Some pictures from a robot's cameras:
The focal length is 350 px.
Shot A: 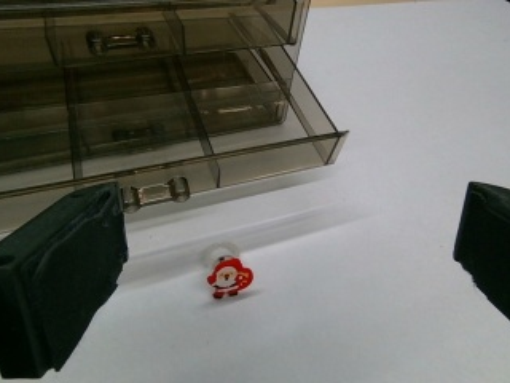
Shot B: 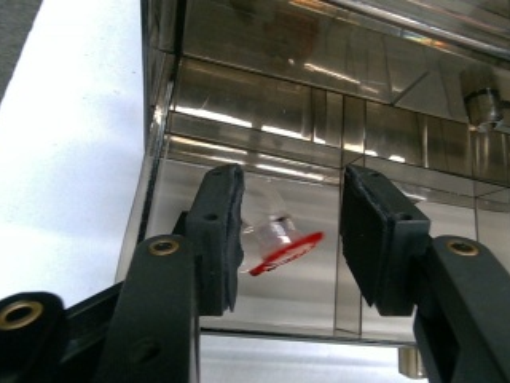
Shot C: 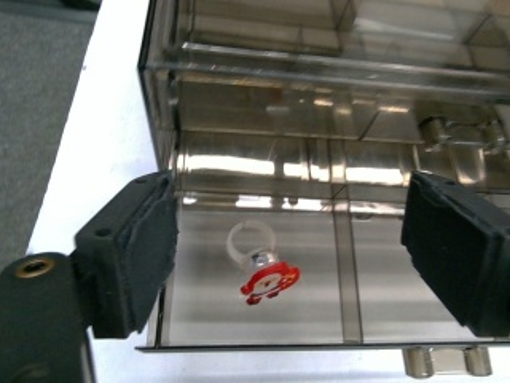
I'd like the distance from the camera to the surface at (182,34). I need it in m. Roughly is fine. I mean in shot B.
About 0.10m from the camera.
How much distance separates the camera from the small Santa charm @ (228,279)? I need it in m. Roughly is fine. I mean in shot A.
0.18m or so.
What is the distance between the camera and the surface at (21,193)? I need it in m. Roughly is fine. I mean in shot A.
I'd estimate 0.15m.
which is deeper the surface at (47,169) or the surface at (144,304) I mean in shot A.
The surface at (47,169) is deeper.
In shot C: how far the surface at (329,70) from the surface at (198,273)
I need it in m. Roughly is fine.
About 0.12m.
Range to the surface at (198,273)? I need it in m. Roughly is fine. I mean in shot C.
0.18m.
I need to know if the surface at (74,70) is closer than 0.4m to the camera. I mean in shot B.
Yes
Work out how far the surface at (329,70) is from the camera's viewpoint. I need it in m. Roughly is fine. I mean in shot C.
About 0.11m.
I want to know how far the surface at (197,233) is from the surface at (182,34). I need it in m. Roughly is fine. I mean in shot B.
0.06m or so.
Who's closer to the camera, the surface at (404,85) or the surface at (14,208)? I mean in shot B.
The surface at (404,85) is closest.
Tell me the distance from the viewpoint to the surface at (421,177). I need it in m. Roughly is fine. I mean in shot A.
Roughly 0.26m from the viewpoint.
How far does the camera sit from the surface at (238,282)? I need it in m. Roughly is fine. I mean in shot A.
Its depth is about 0.19m.
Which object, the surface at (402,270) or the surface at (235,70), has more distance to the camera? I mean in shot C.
Farther: the surface at (402,270)
